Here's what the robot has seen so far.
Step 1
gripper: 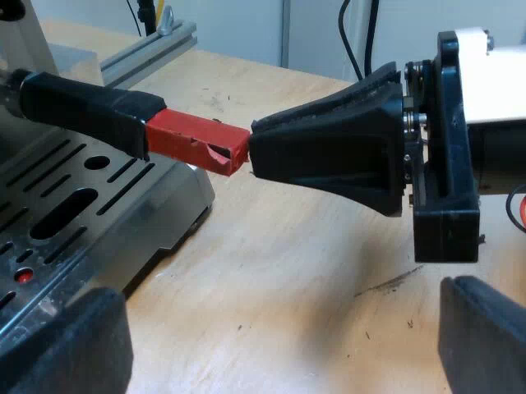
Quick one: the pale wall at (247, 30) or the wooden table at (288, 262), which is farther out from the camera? The pale wall
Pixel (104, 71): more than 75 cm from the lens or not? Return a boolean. False
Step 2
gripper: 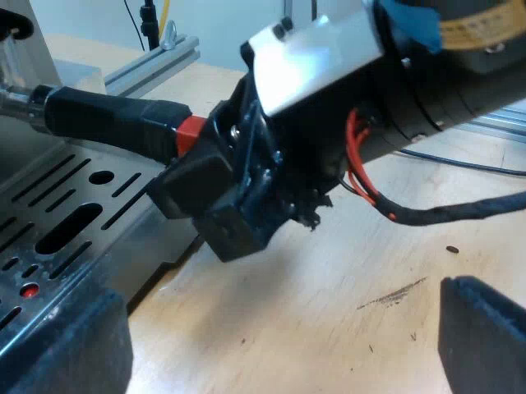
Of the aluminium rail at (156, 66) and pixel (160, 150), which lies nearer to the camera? Pixel (160, 150)
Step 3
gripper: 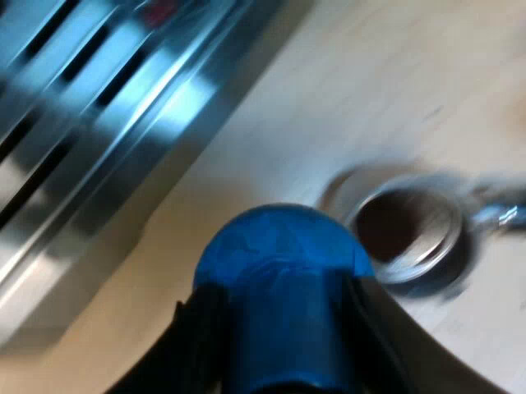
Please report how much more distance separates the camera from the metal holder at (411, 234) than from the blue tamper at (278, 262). 10.3 cm
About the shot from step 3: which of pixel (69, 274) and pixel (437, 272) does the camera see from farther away Pixel (437, 272)
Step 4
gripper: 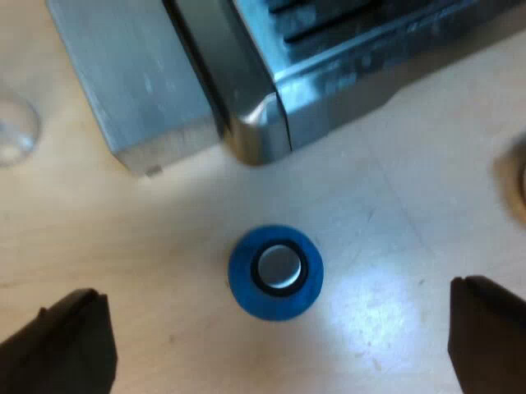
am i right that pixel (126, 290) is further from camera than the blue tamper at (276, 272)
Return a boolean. True
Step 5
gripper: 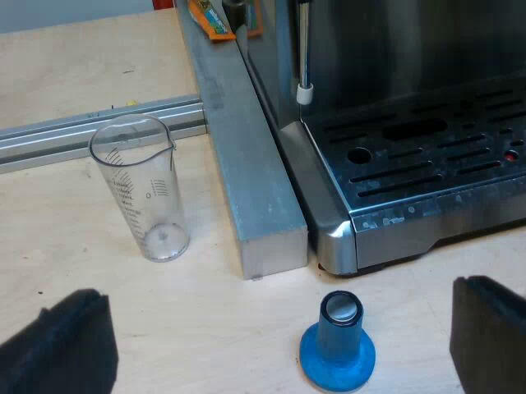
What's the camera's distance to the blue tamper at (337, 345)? 30.0 cm
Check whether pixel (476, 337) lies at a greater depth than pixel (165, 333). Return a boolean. False
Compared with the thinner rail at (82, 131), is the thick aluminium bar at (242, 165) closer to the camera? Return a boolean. True
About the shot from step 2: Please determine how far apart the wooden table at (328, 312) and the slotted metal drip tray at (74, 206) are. 19.6 cm
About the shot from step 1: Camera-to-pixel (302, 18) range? 128.9 cm
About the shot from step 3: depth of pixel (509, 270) 24.7 cm
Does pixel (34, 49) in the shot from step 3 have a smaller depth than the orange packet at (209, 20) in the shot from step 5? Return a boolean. True
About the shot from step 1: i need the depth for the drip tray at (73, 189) 35.5 cm
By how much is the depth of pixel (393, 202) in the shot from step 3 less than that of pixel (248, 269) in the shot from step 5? 15.3 cm
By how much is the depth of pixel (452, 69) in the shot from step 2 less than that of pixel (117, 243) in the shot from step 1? 15.0 cm
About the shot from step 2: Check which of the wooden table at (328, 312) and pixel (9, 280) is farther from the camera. The wooden table at (328, 312)
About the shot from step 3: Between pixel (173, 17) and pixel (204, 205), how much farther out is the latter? 5.1 cm
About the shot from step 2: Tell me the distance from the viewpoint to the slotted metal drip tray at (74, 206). 35.7 cm
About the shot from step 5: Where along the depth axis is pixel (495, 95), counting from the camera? 43.7 cm
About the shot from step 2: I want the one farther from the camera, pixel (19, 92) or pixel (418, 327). Pixel (418, 327)
